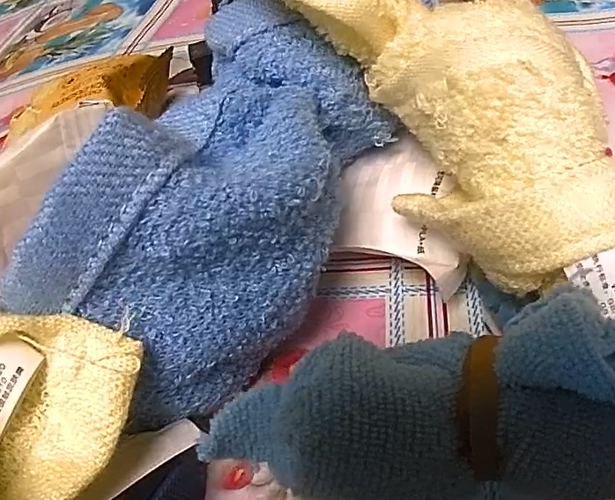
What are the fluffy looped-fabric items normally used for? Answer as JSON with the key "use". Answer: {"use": "drying or wiping things"}
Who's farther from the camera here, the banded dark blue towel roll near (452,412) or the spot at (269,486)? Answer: the spot at (269,486)
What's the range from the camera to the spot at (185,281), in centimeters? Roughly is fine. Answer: 10 cm
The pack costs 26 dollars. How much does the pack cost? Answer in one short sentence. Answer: The pack costs 26 dollars.
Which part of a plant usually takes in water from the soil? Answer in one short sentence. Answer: The roots usually take in water from the soil.
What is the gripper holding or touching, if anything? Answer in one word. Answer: Nothing
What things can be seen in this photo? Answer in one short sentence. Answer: There are blue and pale yellow towels, a brown band, white printed labels or paper and an orange-brown item on a colorful patterned cloth.
